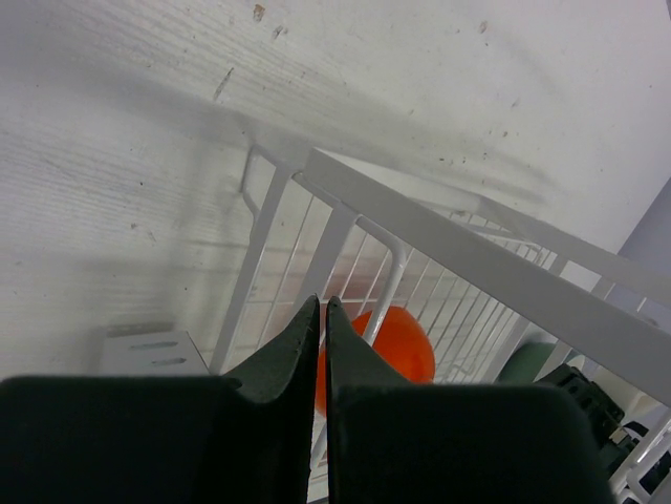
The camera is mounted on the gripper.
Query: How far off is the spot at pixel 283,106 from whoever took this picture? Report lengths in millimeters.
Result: Approx. 240 mm
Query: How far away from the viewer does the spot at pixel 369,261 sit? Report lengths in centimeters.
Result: Approx. 35 cm
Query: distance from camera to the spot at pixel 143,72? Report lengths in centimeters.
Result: Approx. 19 cm
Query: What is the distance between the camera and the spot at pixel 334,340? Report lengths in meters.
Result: Approx. 0.10 m
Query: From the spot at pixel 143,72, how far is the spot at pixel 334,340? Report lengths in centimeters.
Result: Approx. 17 cm
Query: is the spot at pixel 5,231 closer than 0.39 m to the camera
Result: Yes
